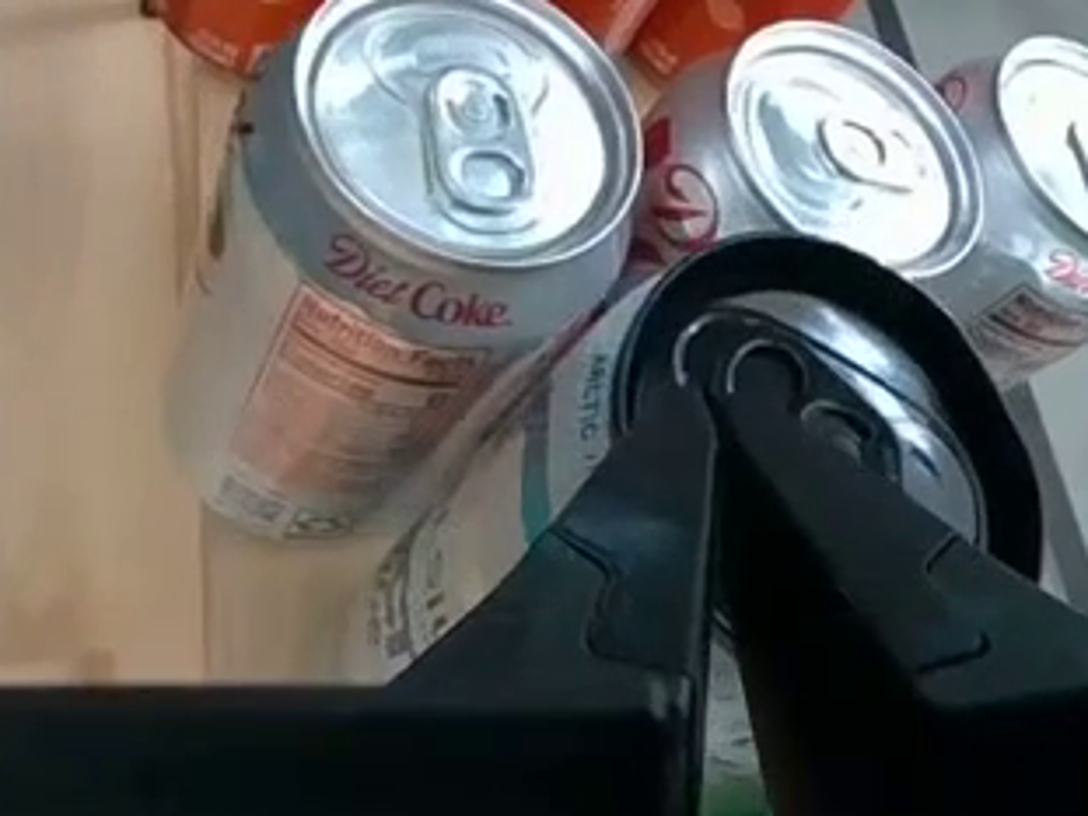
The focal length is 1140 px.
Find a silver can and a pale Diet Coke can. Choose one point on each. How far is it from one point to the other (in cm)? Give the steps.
Silver can: at (428, 183), depth: about 16.0 cm
Pale Diet Coke can: at (799, 138), depth: about 19.6 cm
Difference in the image plane: about 5.8 cm
Depth difference = 19.6 - 16.0 = 3.6 cm
Distance = sqrt(difference in the image plane^2 + depth difference^2) = sqrt(5.8^2 + 3.6^2) = 6.8 cm
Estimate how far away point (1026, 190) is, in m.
0.218
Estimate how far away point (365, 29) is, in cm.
16.9
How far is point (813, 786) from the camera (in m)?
0.075
